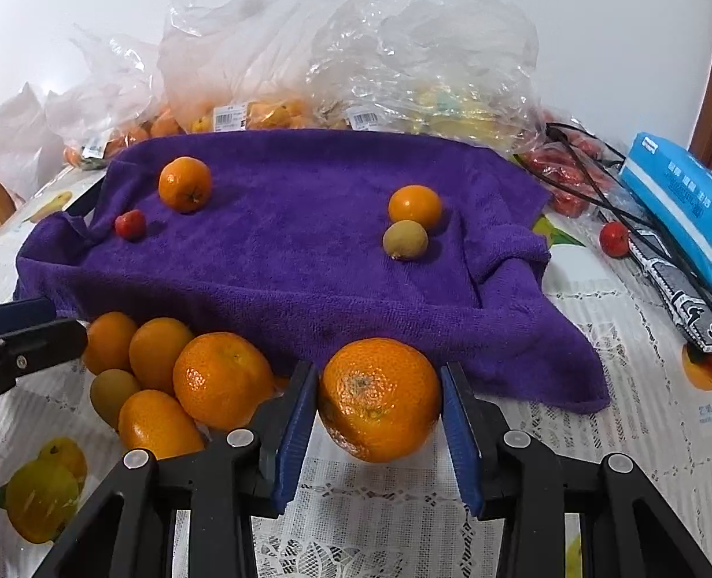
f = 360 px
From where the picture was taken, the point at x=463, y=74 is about 23.5 centimetres away.
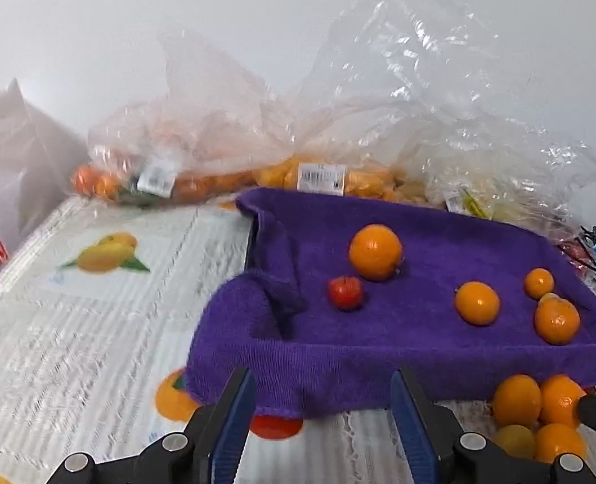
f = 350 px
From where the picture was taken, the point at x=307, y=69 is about 42.8 centimetres away.
